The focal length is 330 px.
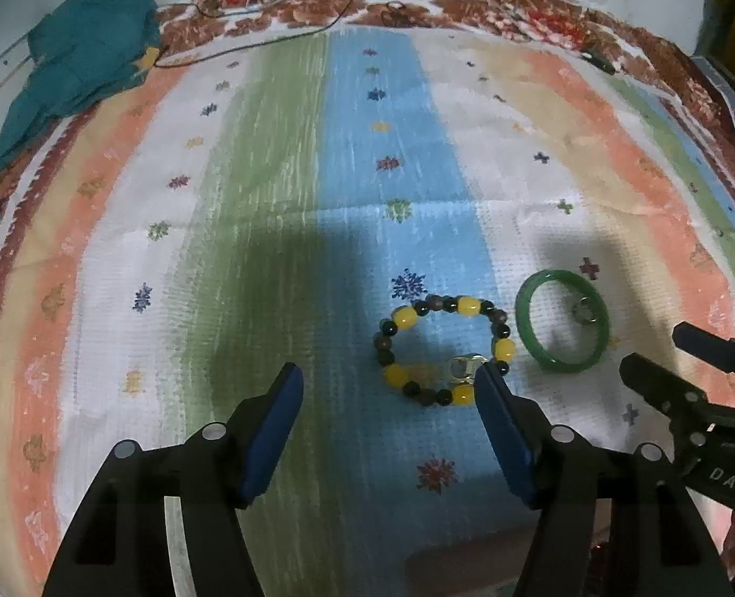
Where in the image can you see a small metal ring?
(585,311)

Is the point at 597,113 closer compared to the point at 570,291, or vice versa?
the point at 570,291

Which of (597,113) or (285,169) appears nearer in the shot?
(285,169)

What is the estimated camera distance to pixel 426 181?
9.61 inches

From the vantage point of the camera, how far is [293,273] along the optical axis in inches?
8.24

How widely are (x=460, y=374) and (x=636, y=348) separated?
0.145 m

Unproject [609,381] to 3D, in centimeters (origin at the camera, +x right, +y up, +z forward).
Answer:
(16.3, -5.8, 17.4)

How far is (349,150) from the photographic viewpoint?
0.262m

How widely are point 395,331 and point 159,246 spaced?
7.36 inches

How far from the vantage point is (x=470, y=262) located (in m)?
0.213

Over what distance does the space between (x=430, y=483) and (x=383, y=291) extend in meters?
0.118

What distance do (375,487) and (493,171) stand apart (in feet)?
0.821

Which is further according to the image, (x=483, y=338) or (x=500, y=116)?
(x=500, y=116)

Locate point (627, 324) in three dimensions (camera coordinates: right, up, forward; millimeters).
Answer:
(194, -22, 190)

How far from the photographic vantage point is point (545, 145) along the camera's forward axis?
27.0 centimetres

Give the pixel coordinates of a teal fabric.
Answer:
(88,48)

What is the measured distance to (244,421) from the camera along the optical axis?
0.084m

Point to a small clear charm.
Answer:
[462, 368]

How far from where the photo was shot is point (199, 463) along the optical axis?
6.6 centimetres

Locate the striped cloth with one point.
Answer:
(275,176)

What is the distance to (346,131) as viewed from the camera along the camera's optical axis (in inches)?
10.77

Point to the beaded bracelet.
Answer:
(445, 348)
